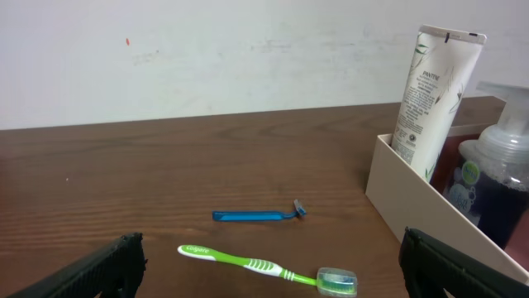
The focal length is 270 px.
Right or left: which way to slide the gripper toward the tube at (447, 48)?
right
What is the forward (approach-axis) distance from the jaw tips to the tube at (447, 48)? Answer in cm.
18.0
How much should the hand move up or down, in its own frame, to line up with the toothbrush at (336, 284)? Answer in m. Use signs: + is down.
0.147
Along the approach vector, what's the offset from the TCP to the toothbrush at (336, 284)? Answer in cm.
9.5
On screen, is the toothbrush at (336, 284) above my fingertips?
no
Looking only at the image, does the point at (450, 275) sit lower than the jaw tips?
yes
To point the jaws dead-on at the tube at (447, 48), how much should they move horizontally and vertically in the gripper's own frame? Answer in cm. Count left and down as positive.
-16.1, -4.9
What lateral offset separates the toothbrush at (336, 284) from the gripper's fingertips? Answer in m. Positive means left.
-0.066
